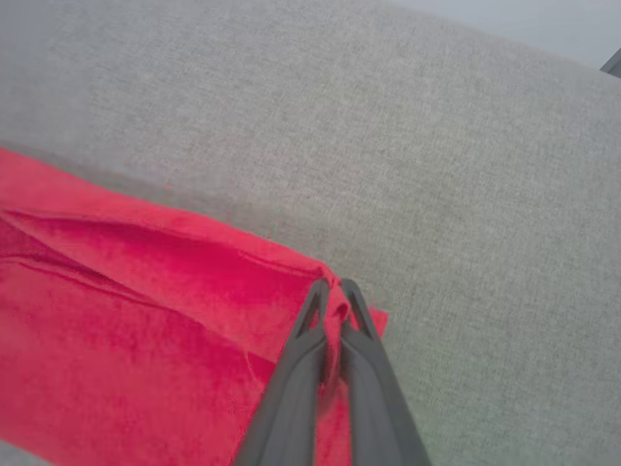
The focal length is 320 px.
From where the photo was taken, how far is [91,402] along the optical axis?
0.522 ft

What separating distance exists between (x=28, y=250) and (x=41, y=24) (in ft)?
0.600

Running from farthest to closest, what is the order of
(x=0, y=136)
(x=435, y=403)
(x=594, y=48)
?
(x=594, y=48), (x=0, y=136), (x=435, y=403)

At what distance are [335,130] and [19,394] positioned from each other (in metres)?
0.222

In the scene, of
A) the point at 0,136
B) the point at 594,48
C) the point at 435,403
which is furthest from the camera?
the point at 594,48

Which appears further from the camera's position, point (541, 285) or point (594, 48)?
point (594, 48)

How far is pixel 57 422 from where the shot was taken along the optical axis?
0.159 m

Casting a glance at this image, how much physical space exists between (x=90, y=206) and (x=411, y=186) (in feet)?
0.578

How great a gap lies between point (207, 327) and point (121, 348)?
0.146 feet

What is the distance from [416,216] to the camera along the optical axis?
186mm

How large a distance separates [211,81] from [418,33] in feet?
0.521

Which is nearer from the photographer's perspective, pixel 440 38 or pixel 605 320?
pixel 605 320

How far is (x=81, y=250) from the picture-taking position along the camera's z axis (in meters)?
0.171

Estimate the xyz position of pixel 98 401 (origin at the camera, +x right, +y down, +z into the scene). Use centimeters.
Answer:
(-10.3, 8.2, 15.9)

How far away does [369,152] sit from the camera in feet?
0.652

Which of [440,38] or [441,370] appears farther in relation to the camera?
[440,38]

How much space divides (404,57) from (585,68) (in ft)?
0.484

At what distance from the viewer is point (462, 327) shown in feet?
0.558

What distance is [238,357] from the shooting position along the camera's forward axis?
0.160 meters

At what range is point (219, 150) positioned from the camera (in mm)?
200

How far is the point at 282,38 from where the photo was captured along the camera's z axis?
23.1 centimetres

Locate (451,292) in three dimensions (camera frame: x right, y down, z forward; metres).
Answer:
(0.079, 0.034, 0.175)

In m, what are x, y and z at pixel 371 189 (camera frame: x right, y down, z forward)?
(0.037, -0.026, 0.191)
